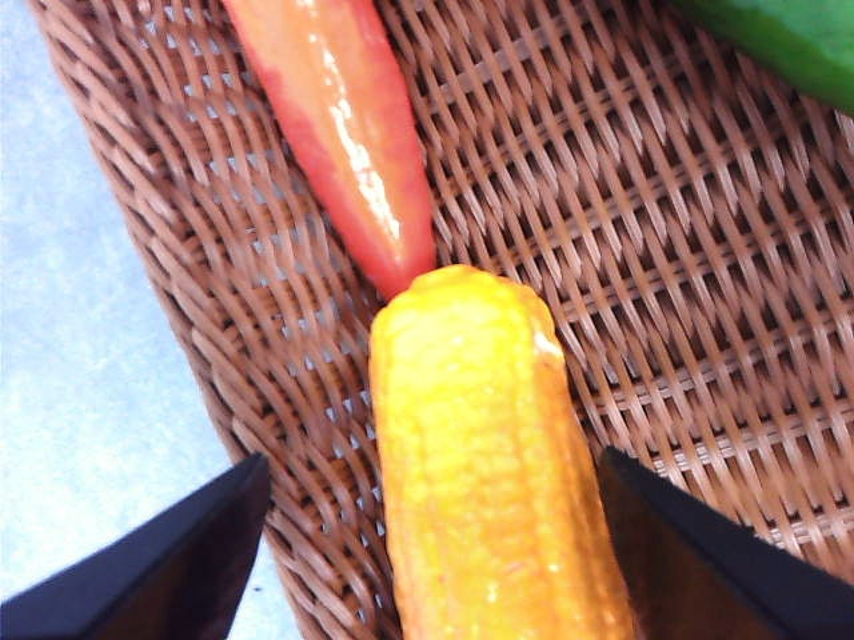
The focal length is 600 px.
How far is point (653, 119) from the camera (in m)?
0.143
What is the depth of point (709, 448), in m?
0.147
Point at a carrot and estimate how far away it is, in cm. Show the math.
Position in the image: (348, 134)
Endpoints: (295, 154), (410, 105)
Size in the image = sqrt((410 - 295)**2 + (154 - 105)**2) = 125 px
Physical size ~ 3.0 cm
Depth = focal length * physical size / size in the image = 600 * 3.0 / 125 = 14.4 cm
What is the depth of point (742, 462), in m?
0.145
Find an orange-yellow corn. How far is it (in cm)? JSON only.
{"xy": [487, 482], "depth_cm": 11.3}
